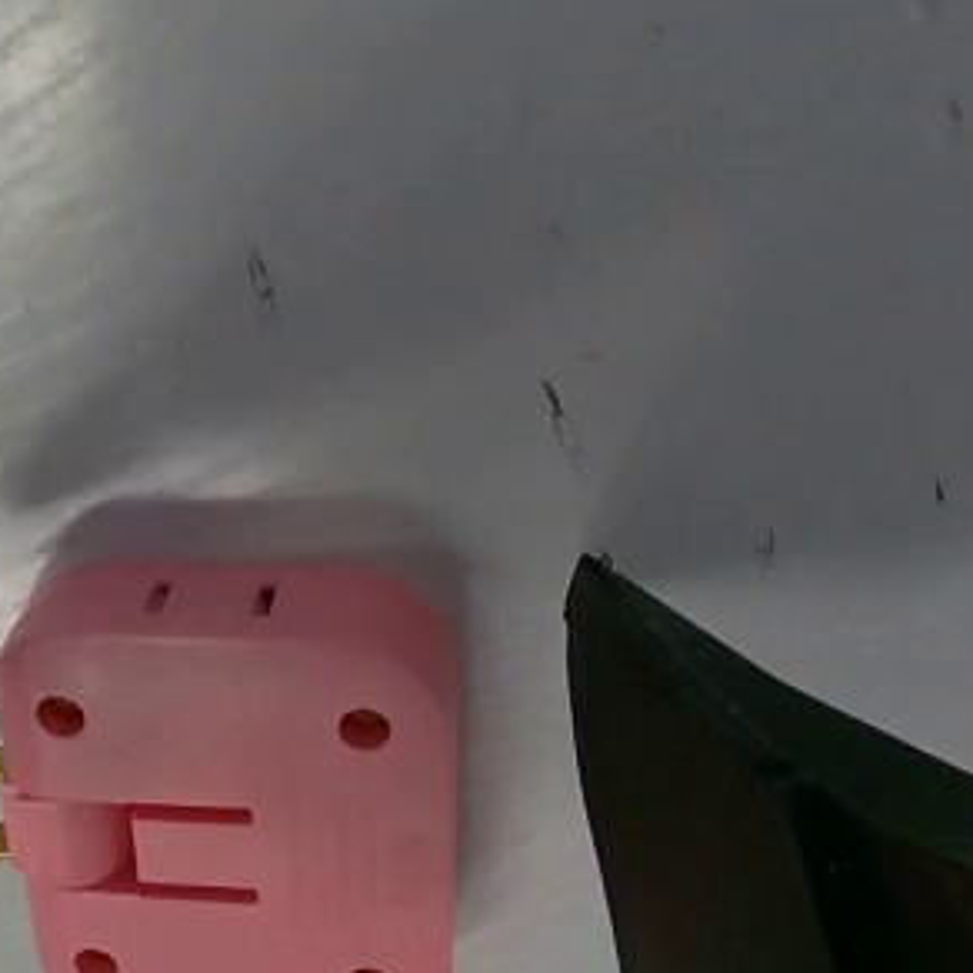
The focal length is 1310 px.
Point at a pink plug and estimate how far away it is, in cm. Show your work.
Position in the image: (241, 798)
Edge pixels: (5, 795), (458, 804)
Size in pixels = √((458 − 5)² + (804 − 795)²) = 453 px
Actual size ≈ 5.6 cm
Distance from the camera = focal length × actual size ÷ size in pixels = 1310 × 5.6 ÷ 453 = 16.2 cm
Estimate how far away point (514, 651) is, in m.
0.162
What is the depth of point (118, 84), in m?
0.139
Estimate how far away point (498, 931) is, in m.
0.181
